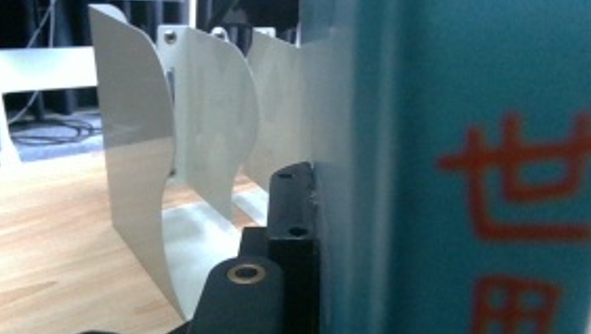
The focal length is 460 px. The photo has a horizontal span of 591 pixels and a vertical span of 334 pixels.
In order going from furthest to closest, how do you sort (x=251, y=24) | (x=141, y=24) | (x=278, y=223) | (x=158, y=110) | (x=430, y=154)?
(x=141, y=24)
(x=251, y=24)
(x=158, y=110)
(x=278, y=223)
(x=430, y=154)

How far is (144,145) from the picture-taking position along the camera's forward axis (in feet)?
0.881

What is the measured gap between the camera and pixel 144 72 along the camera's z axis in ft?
0.799

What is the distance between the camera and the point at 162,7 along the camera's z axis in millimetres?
2024

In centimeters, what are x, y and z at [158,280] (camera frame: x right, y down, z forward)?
(-9.3, 7.8, 30.7)

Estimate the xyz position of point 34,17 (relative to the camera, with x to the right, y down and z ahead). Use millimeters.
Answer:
(-999, -571, 1756)

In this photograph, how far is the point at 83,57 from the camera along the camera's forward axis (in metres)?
1.746

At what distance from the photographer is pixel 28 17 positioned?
68.62 inches

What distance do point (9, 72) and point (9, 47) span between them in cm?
18.1

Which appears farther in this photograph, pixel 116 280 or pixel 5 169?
pixel 5 169

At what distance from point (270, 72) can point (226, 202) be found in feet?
0.367

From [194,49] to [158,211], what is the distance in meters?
0.138

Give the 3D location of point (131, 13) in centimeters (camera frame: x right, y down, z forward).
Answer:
(-70.1, -65.5, 197.3)

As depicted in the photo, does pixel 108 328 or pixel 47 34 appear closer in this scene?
pixel 108 328

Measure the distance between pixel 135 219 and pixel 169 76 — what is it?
0.386 ft

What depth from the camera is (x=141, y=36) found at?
9.27 inches

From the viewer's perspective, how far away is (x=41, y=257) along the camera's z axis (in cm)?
32.5

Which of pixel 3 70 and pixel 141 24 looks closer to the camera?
pixel 3 70

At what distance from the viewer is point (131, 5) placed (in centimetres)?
196.2

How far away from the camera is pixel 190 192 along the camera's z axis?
1.425ft

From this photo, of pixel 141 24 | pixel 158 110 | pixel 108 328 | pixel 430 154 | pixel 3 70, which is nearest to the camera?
pixel 430 154

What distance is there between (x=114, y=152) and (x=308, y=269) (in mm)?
266

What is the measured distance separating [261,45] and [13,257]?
0.809 feet
